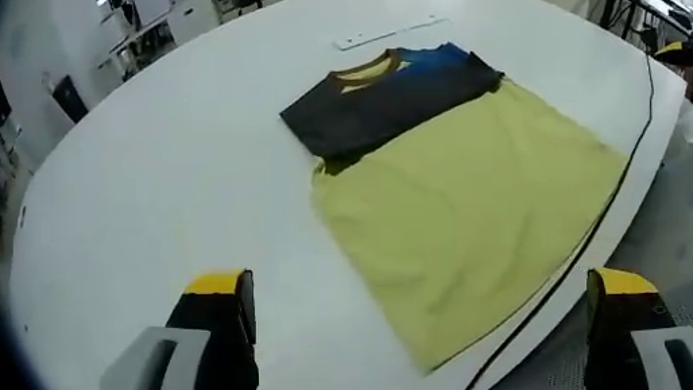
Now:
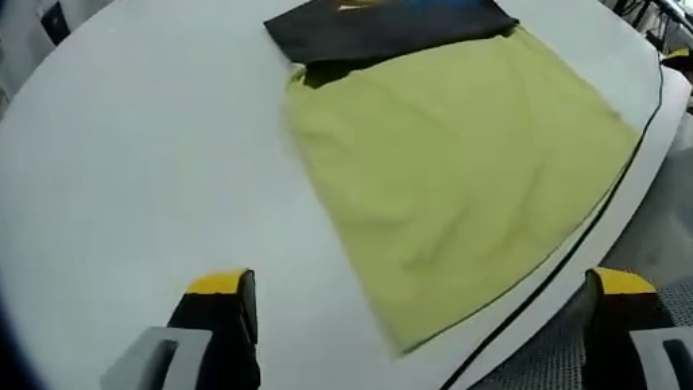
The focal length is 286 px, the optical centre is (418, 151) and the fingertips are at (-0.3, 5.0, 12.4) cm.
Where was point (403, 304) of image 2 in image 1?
[425, 336]
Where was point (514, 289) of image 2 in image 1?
[515, 314]
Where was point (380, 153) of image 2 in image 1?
[396, 226]
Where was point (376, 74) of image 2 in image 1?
[385, 154]
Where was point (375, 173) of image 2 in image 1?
[394, 243]
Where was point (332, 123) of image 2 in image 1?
[353, 208]
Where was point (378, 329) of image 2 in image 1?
[409, 356]
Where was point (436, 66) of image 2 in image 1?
[435, 137]
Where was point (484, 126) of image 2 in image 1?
[479, 187]
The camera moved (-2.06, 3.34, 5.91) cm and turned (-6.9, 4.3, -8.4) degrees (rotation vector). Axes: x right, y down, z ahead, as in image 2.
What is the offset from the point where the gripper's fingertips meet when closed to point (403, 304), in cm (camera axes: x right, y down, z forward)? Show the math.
Match in image 1: (425, 336)
Lens distortion: too large to triangulate
Estimated depth: about 15.9 cm
Right of the camera: about -0.9 cm
Down from the camera: about 9.5 cm
Offset = (right, down, depth) - fingertips = (-0.9, 9.5, 15.9) - (-0.3, 5.0, 12.4) = (-0.6, 4.5, 3.5) cm
Would the fingertips close on that exact spot? no
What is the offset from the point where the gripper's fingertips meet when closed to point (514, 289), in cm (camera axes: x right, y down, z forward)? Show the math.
Match in image 1: (515, 314)
Lens distortion: noticeable, but triangulation still works here
Without the rotation = (515, 314) rotated by (6.9, -4.3, 8.4) degrees = (466, 278)
Shift in x = 466 - 514 = -48 px
Pixels from centre = 466 - 418 = 48 px
Depth = (focal length * move right - pixels from centre * move ahead) / shift = (286 * (-2.06) - 48 * 5.91) / (-48) = (-589.16 - 283.68) / (-48) = -872.84 / (-48) = 18.2 cm
Right of the camera: about 7.0 cm
Down from the camera: about 10.1 cm
Offset = (right, down, depth) - fingertips = (7.0, 10.1, 18.2) - (-0.3, 5.0, 12.4) = (7.3, 5.1, 5.8) cm
Would the fingertips close on that exact spot? no
